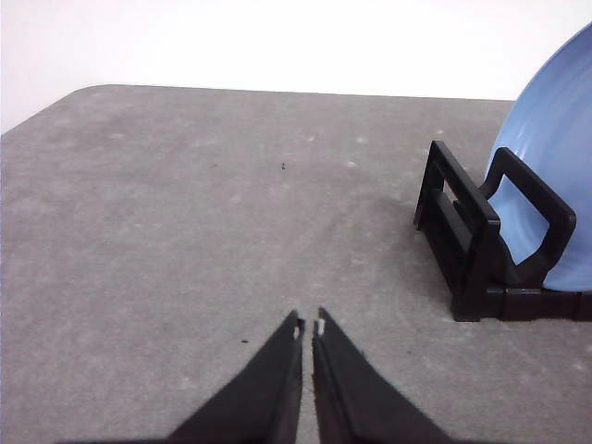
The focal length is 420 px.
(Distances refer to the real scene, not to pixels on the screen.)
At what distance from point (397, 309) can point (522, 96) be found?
8.61 inches

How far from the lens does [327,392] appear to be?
87mm

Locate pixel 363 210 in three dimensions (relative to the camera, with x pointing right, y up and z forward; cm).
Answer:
(5.2, 1.0, 39.2)

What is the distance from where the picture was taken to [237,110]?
61.7 centimetres

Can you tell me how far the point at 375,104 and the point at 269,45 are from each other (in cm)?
19.1

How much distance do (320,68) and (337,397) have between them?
66.7cm

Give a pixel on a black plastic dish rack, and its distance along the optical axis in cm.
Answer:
(481,244), 24.6 cm

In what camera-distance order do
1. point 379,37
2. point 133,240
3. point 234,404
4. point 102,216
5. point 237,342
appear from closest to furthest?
1. point 234,404
2. point 237,342
3. point 133,240
4. point 102,216
5. point 379,37

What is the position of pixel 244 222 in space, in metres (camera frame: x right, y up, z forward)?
(-0.056, -0.001, 0.369)

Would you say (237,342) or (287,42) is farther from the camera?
(287,42)

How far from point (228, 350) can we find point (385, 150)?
1.107 feet

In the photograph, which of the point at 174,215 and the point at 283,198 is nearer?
the point at 174,215

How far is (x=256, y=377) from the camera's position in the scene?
0.086 metres

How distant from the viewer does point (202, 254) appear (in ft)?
1.080

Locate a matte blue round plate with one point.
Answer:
(555,177)

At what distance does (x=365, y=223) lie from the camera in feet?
1.225

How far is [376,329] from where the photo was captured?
0.882 feet

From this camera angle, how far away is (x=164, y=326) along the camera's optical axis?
0.875 feet

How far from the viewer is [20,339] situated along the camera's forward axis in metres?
0.255
